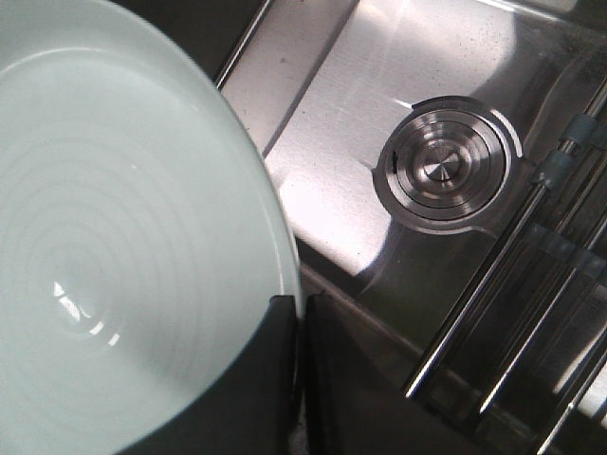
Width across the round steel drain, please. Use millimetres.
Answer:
113 mm.
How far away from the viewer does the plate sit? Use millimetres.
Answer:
143 mm.
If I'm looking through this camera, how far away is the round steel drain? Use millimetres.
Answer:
451 mm.
